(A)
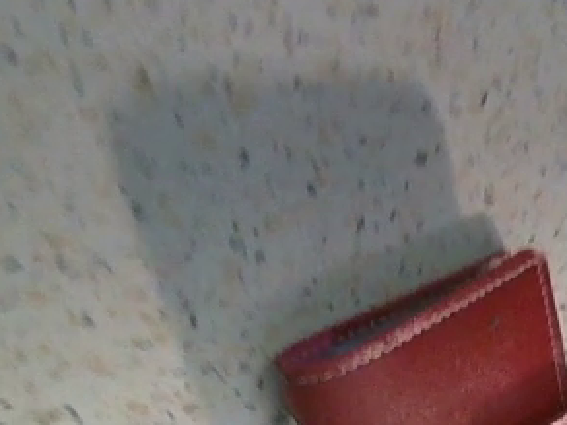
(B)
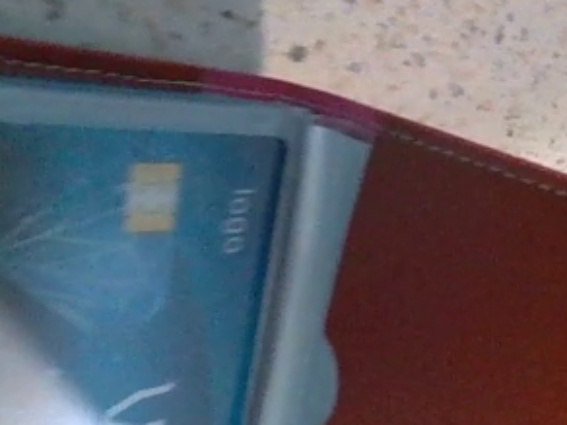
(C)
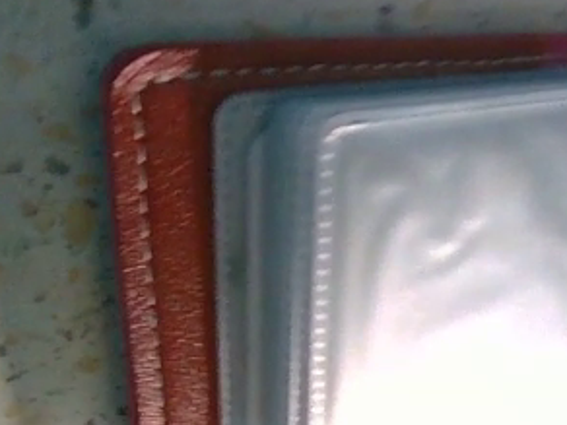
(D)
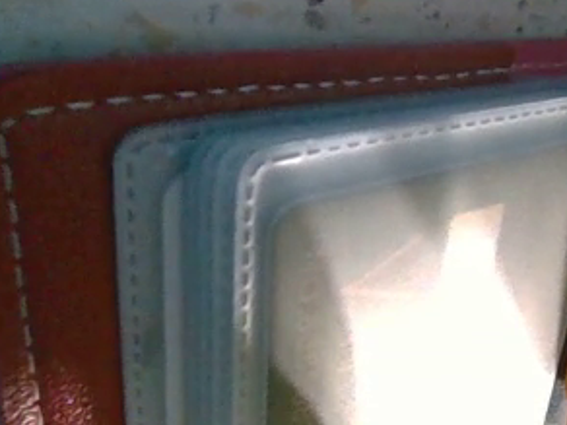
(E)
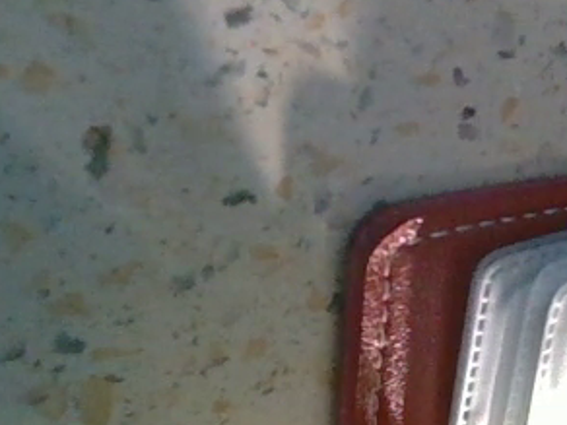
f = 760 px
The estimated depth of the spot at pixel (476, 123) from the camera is 3 inches.
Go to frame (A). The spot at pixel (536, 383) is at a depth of 7 inches.
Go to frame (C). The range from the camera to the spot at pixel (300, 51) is 4 inches.
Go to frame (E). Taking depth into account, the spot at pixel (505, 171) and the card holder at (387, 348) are 1 inch apart.
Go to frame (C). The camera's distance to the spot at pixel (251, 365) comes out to 4 inches.
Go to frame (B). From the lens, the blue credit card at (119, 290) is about 5 inches away.
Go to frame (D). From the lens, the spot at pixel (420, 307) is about 3 inches away.
